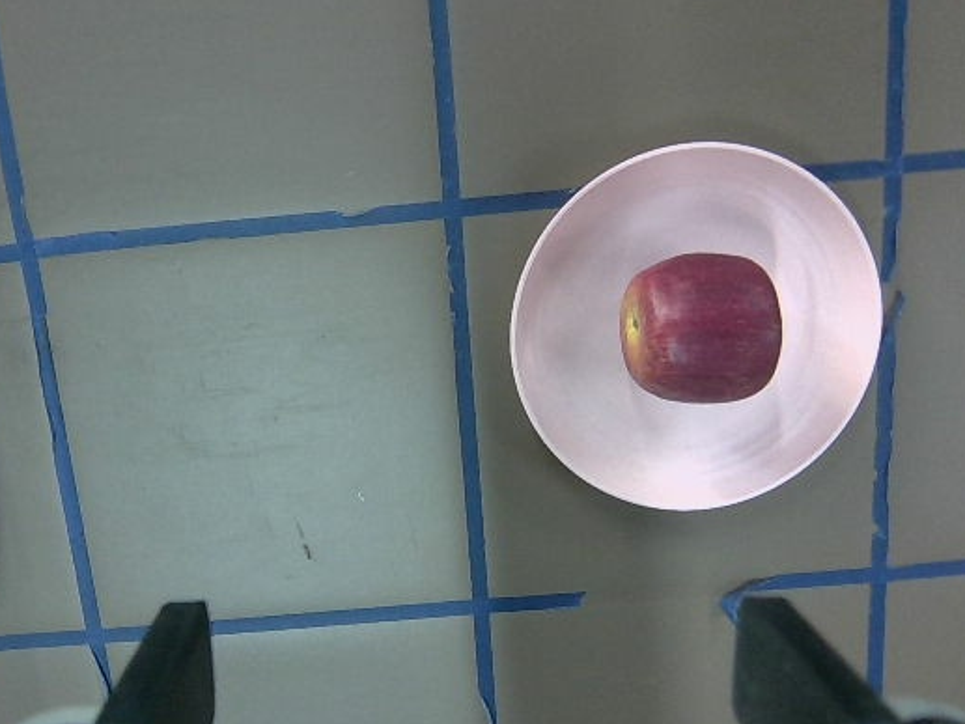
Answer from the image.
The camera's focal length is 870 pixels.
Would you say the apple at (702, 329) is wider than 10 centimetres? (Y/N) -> N.
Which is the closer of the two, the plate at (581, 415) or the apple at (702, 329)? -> The apple is nearer.
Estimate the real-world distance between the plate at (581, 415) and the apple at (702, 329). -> ~98 millimetres
